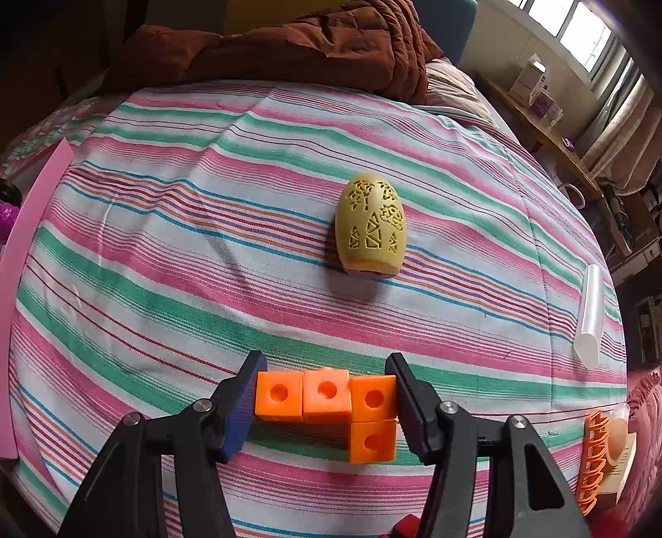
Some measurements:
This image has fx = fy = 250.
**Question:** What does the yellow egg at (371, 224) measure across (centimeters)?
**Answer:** Best guess: 4.2 centimeters.

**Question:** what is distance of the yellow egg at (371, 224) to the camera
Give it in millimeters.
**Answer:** Roughly 135 millimeters from the viewpoint.

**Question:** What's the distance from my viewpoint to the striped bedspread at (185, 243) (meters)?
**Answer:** About 0.136 meters from the camera.

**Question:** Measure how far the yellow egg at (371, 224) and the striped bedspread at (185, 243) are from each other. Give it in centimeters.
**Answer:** Estimated: 11.1 centimeters.

